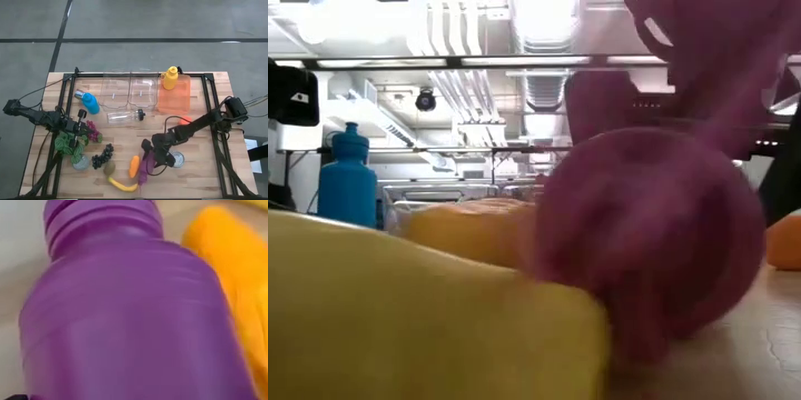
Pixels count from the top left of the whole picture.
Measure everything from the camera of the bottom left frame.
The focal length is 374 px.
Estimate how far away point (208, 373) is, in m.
0.091
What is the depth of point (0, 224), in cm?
18.7
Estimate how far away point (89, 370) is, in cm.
8.9
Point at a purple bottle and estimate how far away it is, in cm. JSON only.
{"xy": [148, 376], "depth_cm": 8.7}
